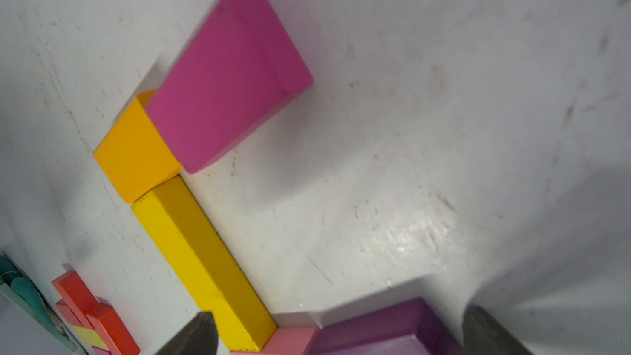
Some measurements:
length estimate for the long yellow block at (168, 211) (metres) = 0.088
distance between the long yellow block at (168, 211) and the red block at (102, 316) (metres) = 0.247
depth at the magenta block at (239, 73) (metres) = 0.079
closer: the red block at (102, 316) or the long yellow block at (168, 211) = long yellow block
